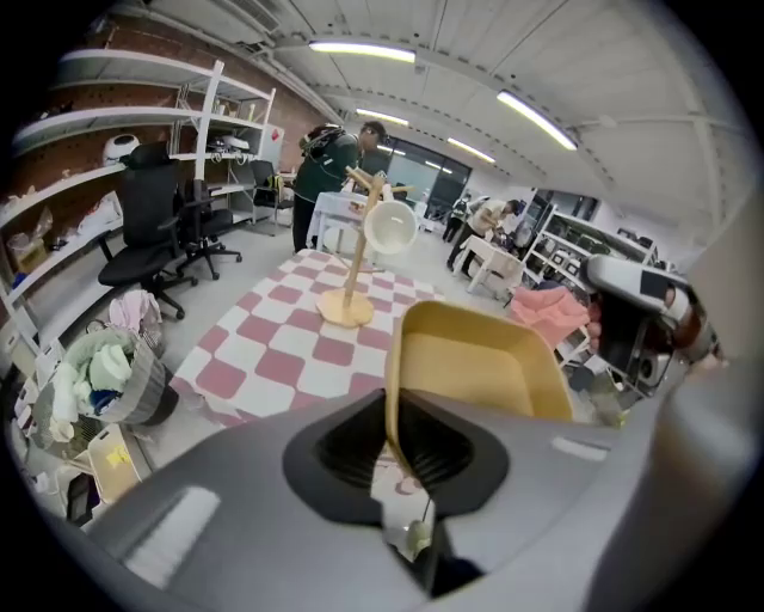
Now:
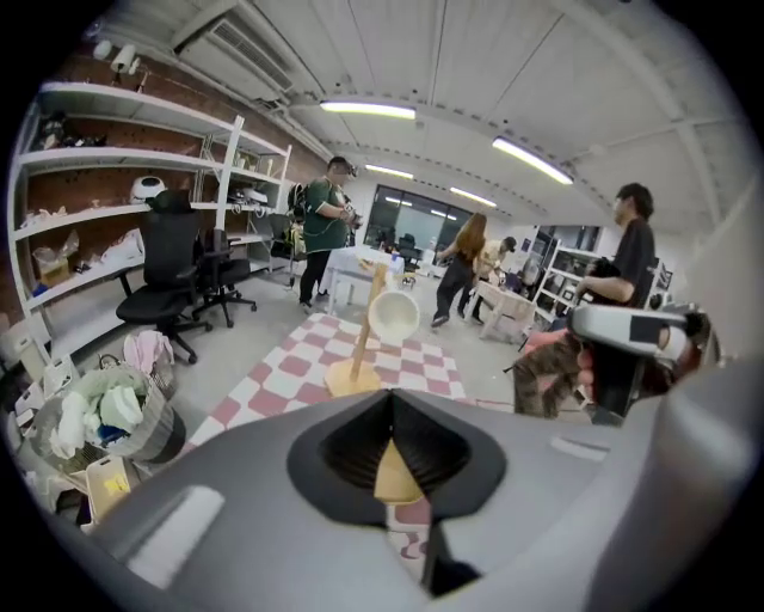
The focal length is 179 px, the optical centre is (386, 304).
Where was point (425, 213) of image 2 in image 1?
[419, 163]
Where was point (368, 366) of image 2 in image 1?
[360, 295]
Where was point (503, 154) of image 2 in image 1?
[507, 109]
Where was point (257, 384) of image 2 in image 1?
[246, 312]
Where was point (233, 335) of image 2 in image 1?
[219, 285]
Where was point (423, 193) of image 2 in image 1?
[418, 141]
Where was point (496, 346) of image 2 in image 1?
[482, 300]
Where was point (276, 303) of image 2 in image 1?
[261, 253]
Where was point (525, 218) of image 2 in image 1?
[524, 179]
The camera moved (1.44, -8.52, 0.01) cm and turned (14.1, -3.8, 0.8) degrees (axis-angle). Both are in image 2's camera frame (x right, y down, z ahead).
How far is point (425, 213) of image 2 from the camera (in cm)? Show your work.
Same point in image 1: (419, 163)
Lens distortion: too large to triangulate
Estimated depth ≈ 547.8 cm
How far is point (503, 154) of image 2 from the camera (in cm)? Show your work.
Same point in image 1: (507, 109)
Lens distortion: too large to triangulate
Estimated depth ≈ 209.9 cm
